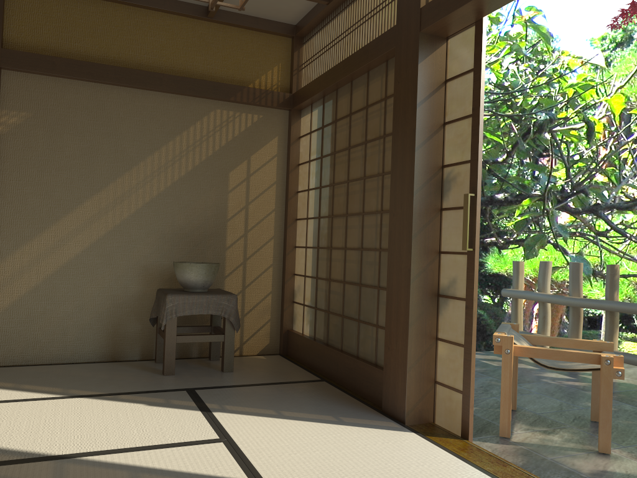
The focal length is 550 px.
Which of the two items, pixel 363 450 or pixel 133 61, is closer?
pixel 363 450

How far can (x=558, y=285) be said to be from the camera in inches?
328

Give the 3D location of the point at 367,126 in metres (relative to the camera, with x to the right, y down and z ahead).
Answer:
(0.34, -0.79, 3.86)

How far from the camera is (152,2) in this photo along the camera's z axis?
453cm

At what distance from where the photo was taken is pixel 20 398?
3.31 metres

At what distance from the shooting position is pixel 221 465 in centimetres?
242

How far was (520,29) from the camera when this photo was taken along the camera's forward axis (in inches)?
345

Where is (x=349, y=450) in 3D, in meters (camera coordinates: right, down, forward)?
(0.15, 1.02, 2.66)

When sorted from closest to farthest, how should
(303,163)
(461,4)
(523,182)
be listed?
(461,4) → (303,163) → (523,182)

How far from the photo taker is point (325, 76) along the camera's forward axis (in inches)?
172

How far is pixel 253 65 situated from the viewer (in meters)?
4.94

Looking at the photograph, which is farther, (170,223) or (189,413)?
(170,223)

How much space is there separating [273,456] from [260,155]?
3013 millimetres

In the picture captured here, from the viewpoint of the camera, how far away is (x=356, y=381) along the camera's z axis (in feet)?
12.3

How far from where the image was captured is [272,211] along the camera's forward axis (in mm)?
5015

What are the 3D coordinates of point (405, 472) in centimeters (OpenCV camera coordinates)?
(38, 102, 242)

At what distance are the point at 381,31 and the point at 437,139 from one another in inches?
40.1

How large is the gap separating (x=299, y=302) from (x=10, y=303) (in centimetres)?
228

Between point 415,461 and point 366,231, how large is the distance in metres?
1.67

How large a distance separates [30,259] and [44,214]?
14.1 inches

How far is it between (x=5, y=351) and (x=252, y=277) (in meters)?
2.00

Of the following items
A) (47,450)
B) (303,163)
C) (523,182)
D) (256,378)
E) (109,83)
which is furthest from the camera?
(523,182)

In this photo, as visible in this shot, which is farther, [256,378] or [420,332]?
[256,378]
